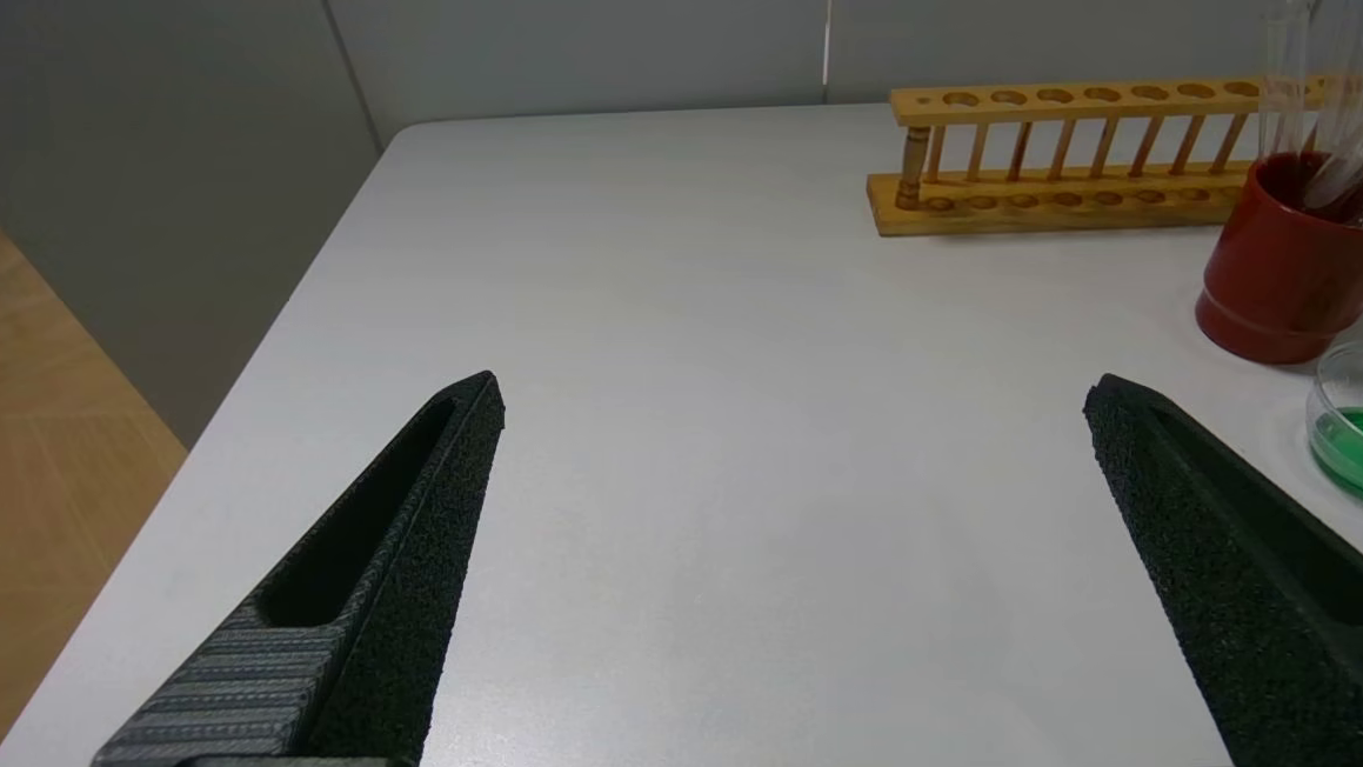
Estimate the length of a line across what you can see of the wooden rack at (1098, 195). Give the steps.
Actual size ≈ 8.1 cm
Edge pixels: (1060, 85), (1065, 228)
Size in pixels = √((1065 - 1060)² + (228 - 85)²) = 143 px
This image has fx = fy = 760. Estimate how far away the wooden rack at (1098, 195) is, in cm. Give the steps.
Depth = focal length × actual size / size in pixels = 760 × 8.1 / 143 = 43.0 cm
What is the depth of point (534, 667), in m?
0.259
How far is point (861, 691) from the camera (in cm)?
25.1
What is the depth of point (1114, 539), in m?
0.292
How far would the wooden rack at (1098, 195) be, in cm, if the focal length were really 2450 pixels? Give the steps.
Depth = focal length × actual size / size in pixels = 2450 × 8.1 / 143 = 138.8 cm
